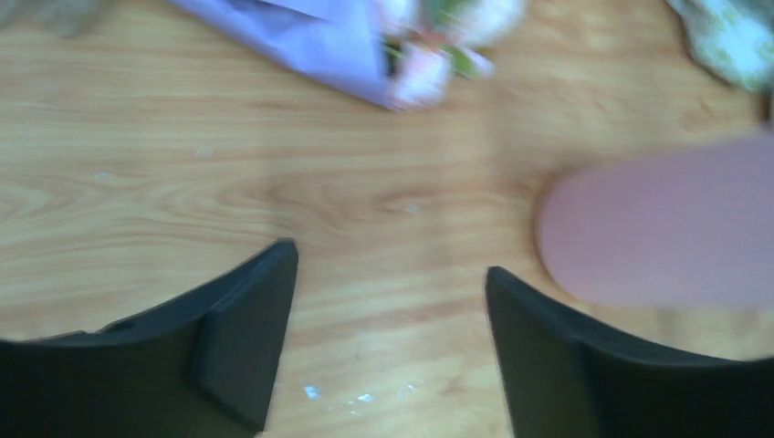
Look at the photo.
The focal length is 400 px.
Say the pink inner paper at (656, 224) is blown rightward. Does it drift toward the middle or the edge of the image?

The edge

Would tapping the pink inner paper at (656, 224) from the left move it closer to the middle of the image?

No

